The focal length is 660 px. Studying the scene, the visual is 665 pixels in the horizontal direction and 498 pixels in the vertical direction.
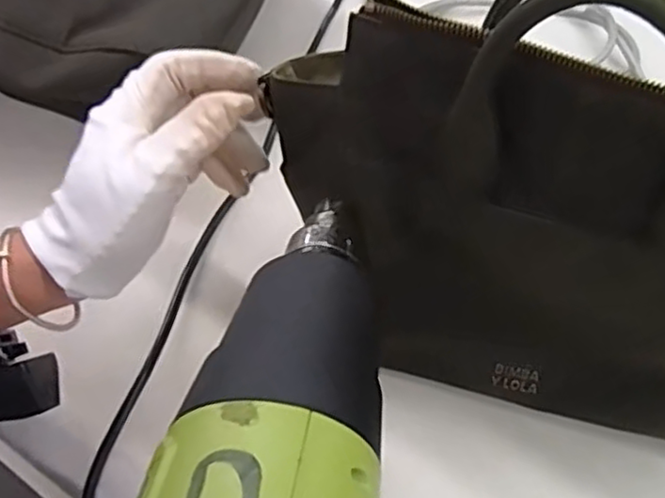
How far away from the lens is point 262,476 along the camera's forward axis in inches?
7.32

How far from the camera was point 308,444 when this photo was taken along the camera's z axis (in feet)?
0.639

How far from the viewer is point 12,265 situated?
33.2 cm

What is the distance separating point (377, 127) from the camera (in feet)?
1.033

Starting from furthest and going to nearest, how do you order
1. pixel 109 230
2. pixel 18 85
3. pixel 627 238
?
pixel 18 85 > pixel 109 230 > pixel 627 238

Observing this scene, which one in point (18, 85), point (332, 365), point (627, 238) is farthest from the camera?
point (18, 85)

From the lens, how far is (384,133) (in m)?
0.315

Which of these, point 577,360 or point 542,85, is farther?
point 577,360

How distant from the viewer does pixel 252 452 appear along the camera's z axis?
191mm

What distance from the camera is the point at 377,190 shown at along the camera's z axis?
33.1 centimetres

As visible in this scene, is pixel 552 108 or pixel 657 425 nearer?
pixel 552 108

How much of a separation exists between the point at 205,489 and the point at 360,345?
92 mm

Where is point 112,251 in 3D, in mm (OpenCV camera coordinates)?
(-102, 1, 333)

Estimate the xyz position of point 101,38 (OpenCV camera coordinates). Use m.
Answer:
(-0.149, -0.138, 0.459)

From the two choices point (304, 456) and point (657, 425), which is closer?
point (304, 456)

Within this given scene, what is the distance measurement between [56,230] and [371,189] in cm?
14.9

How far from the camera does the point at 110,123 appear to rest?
0.336 meters

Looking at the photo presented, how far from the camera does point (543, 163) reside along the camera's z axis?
28.5 centimetres

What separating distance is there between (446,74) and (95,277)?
0.195 meters

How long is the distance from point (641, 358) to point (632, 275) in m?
0.061

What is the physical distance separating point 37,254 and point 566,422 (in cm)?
29.3

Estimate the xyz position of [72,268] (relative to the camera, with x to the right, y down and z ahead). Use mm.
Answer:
(-119, 9, 331)

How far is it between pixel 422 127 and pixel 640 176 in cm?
9.9
